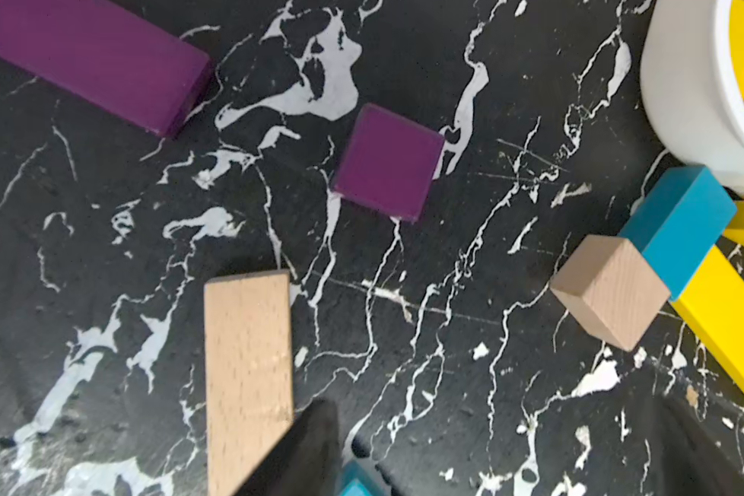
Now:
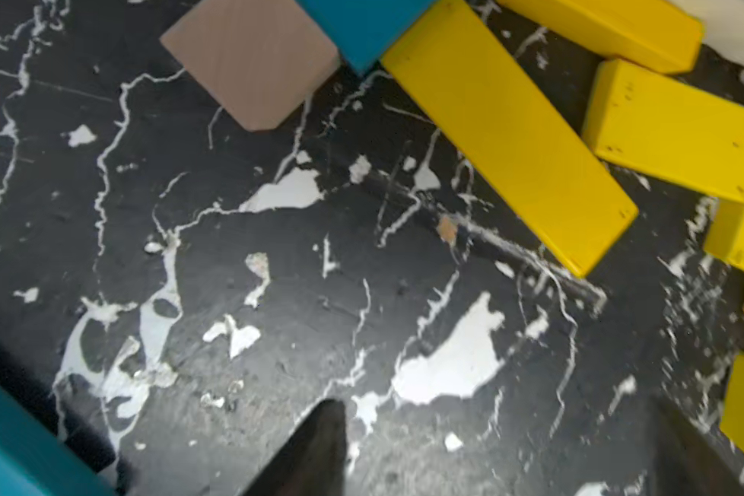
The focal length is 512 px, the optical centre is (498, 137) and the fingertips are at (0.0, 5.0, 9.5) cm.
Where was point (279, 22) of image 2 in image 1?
[641, 278]
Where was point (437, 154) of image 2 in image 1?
[684, 341]
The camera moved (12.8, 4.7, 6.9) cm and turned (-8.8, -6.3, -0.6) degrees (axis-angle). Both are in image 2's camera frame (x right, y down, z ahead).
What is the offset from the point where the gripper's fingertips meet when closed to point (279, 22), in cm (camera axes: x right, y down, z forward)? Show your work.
Same point in image 1: (641, 278)
Lens distortion: small
Without the rotation = (641, 278) rotated by (8.8, 6.3, 0.6) degrees = (697, 202)
Parallax in x = 697 - 279 = 418 px
Pixels from centre = 697 - 498 = 199 px
Depth = (focal length × move right - pixels from centre × move ahead) / parallax = (512 × 12.8 - 199 × 6.9) / 418 = (6553.6 - 1373.1) / 418 = 5180.5 / 418 = 12.4 cm
Right of the camera ≈ -5.3 cm
Down from the camera ≈ -2.6 cm
Offset = (right, down, depth) - fingertips = (-5.3, -2.6, 12.4) - (0.0, 5.0, 9.5) = (-5.3, -7.6, 2.9) cm
Would closing now pinch that exact spot? no
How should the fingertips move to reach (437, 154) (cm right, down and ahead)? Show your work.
Same point in image 1: (684, 341)
Lens distortion: small
Without the rotation = (684, 341) rotated by (8.8, 6.3, 0.6) degrees = (738, 264)
Parallax in x = 738 - 437 = 301 px
Pixels from centre = 738 - 498 = 240 px
Depth = (focal length × move right - pixels from centre × move ahead) / parallax = (512 × 12.8 - 240 × 6.9) / 301 = (6553.6 - 1656) / 301 = 4897.6 / 301 = 16.3 cm
Right of the camera = (x - centre x) × depth / focal length = (437 - 498) × 16.3 / 512 = -1.9 cm
Down from the camera = (y - centre y) × depth / focal length = (154 - 137) × 16.3 / 512 = 0.5 cm
Offset = (right, down, depth) - fingertips = (-1.9, 0.5, 16.3) - (0.0, 5.0, 9.5) = (-1.9, -4.5, 6.8) cm
Would closing now pinch that exact spot? no
